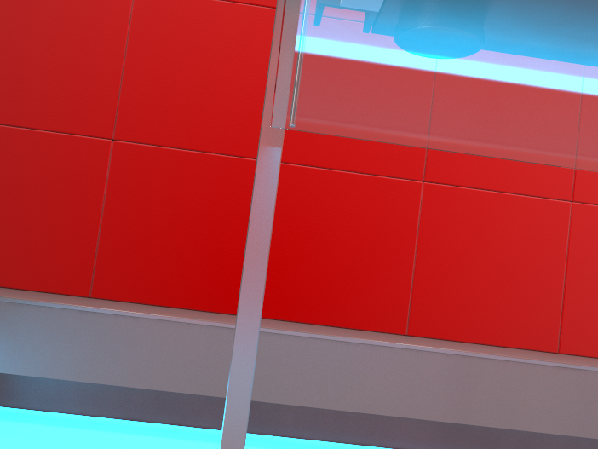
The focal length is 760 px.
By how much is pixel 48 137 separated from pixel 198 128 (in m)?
0.46

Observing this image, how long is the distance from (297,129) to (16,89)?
1.91 metres

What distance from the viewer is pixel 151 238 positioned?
2373 millimetres

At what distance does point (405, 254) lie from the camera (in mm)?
2419

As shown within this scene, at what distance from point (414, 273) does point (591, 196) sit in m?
0.65

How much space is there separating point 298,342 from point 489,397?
42 centimetres

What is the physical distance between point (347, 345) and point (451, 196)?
3.32 ft

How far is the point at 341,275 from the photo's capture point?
2.40m

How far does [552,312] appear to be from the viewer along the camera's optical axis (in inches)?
95.7

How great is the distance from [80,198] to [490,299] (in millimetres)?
1338

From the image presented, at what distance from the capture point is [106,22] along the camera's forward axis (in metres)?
2.43

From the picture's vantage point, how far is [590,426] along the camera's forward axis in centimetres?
160

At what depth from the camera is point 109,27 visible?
2430 millimetres

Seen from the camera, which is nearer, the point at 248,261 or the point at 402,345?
the point at 248,261

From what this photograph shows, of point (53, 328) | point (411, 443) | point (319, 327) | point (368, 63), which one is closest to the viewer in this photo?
point (368, 63)

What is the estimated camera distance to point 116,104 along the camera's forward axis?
2.41 m

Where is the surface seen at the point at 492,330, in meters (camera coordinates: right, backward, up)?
(0.62, -2.41, -0.34)

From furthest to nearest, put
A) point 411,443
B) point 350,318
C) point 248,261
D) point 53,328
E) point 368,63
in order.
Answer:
1. point 350,318
2. point 411,443
3. point 53,328
4. point 248,261
5. point 368,63

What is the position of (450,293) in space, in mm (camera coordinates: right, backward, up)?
(487, -2416, -222)

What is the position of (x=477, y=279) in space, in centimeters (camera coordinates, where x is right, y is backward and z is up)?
(58, -243, -18)

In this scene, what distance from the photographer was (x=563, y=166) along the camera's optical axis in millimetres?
741

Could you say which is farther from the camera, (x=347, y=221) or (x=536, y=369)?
(x=347, y=221)
